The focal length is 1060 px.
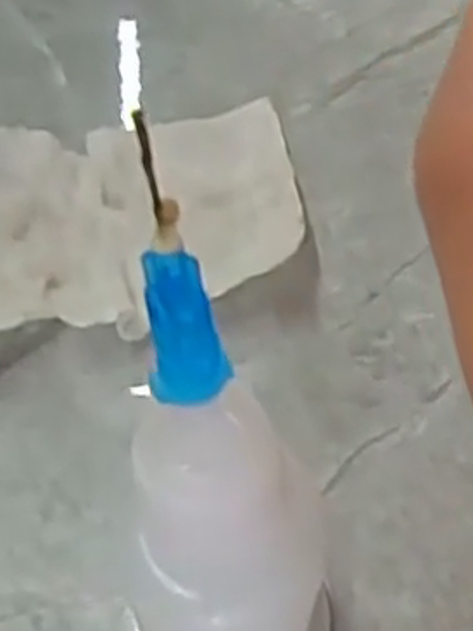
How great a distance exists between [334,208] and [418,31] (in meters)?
0.061

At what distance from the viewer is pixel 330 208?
0.213 metres

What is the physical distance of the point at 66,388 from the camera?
19.3 centimetres

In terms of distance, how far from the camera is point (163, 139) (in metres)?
0.226

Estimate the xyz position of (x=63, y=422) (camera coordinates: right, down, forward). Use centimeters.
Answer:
(-3.0, 1.9, 18.8)

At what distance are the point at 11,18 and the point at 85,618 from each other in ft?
0.530

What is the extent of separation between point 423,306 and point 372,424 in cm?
2.8

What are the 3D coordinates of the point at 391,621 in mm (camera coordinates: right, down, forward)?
(23, 46, 156)

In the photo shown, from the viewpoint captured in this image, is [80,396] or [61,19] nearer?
[80,396]

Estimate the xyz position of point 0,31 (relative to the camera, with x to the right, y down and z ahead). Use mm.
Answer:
(-56, -68, 264)

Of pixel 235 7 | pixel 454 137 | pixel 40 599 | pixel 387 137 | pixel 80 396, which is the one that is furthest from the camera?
pixel 235 7

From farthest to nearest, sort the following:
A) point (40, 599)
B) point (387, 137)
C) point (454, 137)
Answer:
point (387, 137) > point (40, 599) > point (454, 137)

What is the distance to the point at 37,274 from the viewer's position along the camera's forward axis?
0.206 metres

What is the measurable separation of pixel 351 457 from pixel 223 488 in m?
0.022

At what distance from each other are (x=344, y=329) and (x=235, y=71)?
80 mm

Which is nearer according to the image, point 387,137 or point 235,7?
point 387,137

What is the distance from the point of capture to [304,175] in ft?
0.724

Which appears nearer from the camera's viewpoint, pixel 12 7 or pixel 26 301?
pixel 26 301

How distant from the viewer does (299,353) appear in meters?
0.191

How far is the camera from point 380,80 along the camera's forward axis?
0.781ft

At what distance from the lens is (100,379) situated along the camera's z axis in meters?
0.193

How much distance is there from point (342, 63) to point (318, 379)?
8.9 cm

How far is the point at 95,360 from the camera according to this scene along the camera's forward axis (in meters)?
0.195
